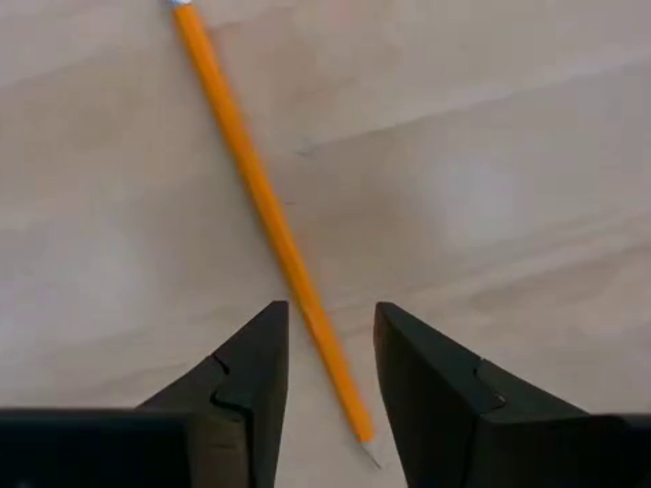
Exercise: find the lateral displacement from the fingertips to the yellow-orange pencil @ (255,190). left 0.025 m
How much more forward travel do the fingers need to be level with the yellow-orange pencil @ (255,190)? approximately 0.050 m
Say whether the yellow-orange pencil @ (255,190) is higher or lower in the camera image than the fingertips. higher
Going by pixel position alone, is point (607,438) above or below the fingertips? below
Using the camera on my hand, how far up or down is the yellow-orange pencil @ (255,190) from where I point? up 0.023 m
